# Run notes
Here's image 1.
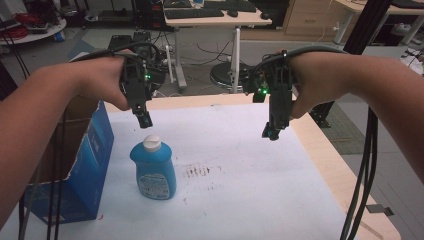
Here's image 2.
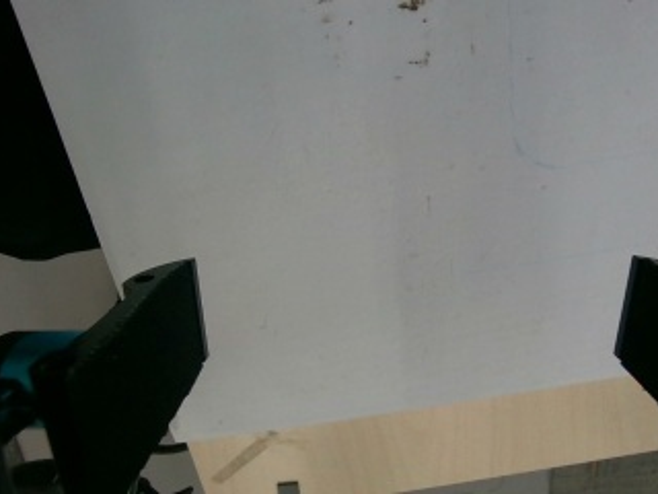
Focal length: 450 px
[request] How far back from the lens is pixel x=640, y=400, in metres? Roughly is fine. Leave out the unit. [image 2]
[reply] 0.40
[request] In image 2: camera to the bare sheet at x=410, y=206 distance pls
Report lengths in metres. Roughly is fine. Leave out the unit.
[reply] 0.32
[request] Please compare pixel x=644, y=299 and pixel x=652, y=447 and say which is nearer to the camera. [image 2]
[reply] pixel x=644, y=299
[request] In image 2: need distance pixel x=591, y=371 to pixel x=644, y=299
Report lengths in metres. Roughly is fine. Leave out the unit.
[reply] 0.34
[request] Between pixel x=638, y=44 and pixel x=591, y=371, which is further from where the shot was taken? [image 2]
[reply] pixel x=591, y=371
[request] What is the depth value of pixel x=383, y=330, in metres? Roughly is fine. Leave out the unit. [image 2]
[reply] 0.36
